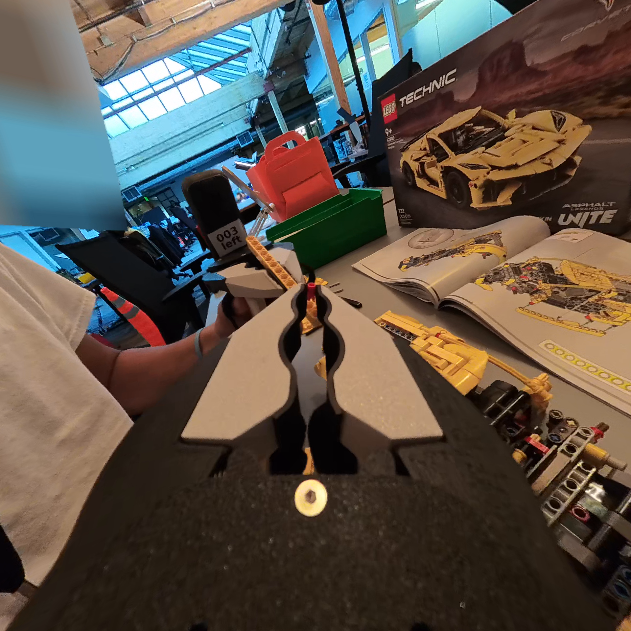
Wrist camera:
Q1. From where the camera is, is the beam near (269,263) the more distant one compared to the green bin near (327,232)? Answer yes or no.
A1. no

